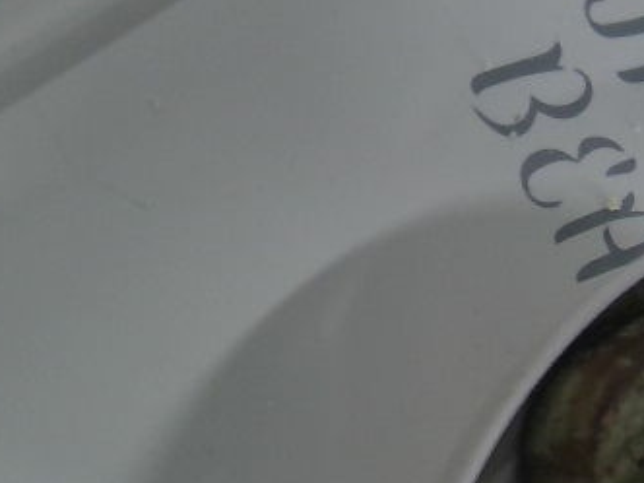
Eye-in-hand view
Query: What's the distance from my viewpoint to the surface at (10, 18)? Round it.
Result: 0.16 m
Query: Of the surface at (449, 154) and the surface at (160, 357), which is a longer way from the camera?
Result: The surface at (449, 154)
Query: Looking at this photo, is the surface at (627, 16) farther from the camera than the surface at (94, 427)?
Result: Yes
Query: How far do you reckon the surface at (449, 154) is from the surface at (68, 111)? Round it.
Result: 0.08 m
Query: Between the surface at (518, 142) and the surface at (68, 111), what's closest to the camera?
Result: The surface at (68, 111)
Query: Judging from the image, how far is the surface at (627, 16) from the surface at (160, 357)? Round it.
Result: 0.14 m
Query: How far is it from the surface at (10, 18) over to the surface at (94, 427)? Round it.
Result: 0.07 m
